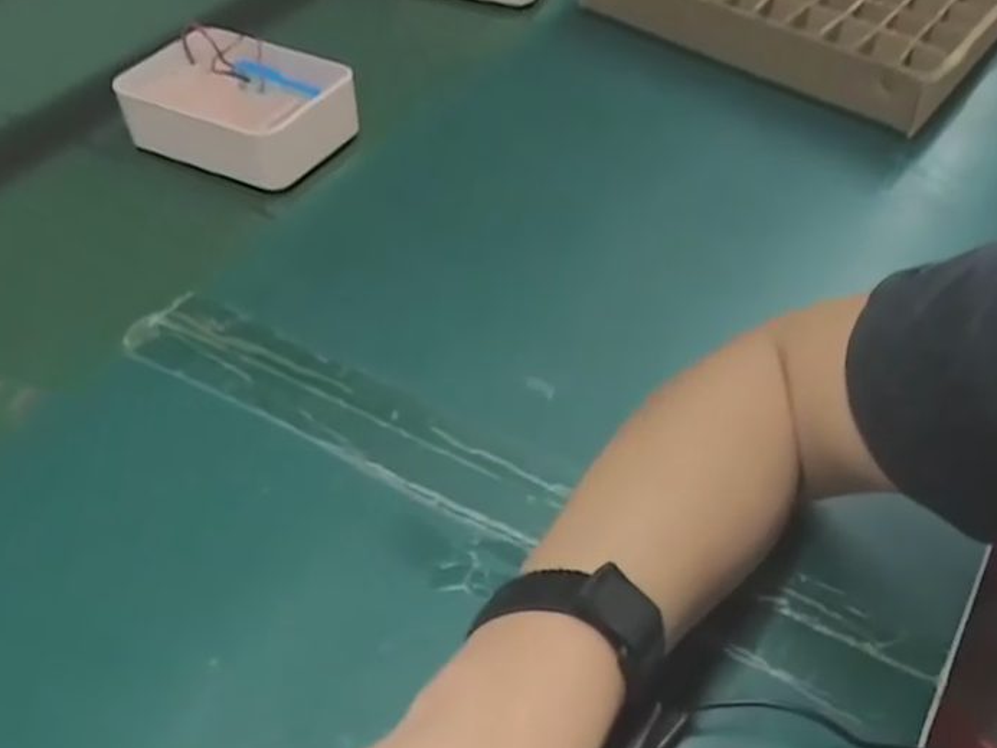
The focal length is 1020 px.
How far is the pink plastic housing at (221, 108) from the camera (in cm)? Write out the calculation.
Endpoints: (118, 74), (348, 142)
True span ≈ 15.7 cm
Apparent span = √((348 - 118)² + (142 - 74)²) = 240 px
Depth = focal length × true span / apparent span = 1020 × 15.7 / 240 = 66.7 cm
